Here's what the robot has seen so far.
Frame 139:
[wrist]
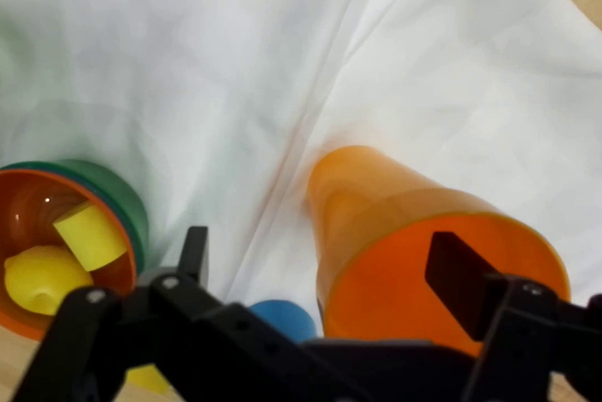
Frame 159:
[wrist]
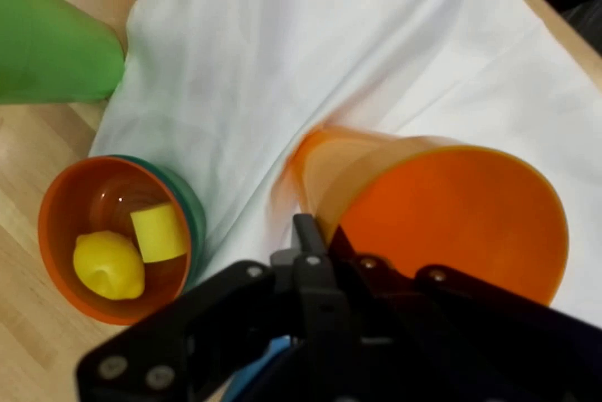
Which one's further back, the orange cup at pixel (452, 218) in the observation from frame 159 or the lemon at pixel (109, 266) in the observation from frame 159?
the lemon
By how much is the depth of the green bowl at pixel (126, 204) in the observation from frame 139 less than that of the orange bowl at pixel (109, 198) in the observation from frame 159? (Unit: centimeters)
7.4 centimeters
